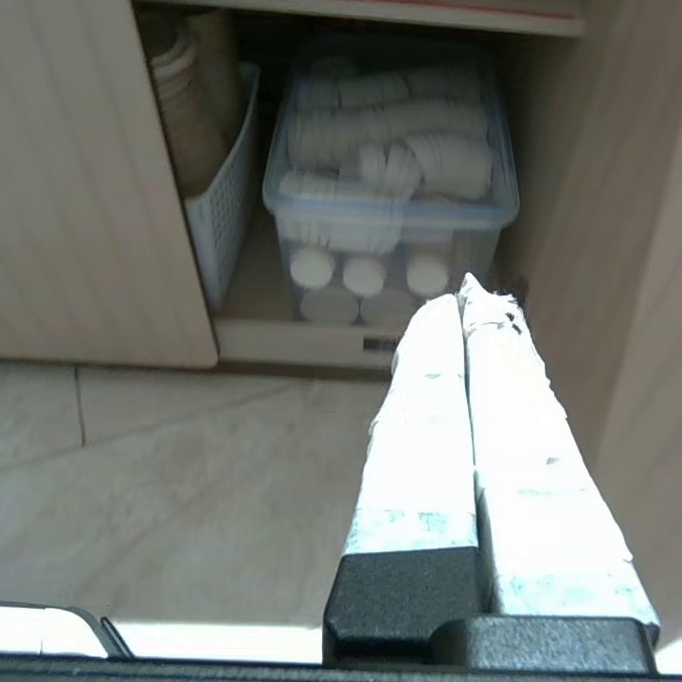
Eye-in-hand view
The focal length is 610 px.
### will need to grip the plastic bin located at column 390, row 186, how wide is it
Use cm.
Somewhere near 30.5 cm.

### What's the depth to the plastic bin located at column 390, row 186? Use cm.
That's 78.2 cm.

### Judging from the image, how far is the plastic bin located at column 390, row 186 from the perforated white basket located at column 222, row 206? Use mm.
roughly 223 mm

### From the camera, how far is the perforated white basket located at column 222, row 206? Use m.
About 0.797 m from the camera.

